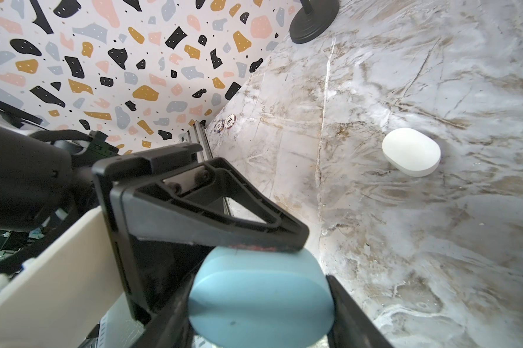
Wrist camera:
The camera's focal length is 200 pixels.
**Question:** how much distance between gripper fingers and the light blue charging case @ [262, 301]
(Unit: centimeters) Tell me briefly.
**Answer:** Straight-line range from the fingertips to the light blue charging case @ [262, 301]: 2.3 cm.

